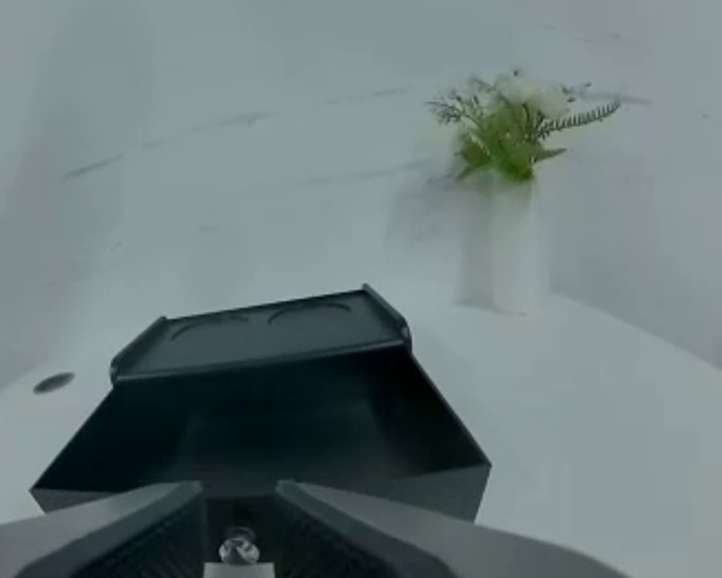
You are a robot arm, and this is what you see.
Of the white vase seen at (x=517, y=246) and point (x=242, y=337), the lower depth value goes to point (x=242, y=337).
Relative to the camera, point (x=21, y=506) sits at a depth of 141 millimetres.
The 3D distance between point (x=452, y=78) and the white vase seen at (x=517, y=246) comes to 243 millimetres.
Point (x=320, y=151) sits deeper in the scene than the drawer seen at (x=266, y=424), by 189 millimetres.
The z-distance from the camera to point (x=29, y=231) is 358 millimetres.
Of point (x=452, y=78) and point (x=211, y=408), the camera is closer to point (x=211, y=408).
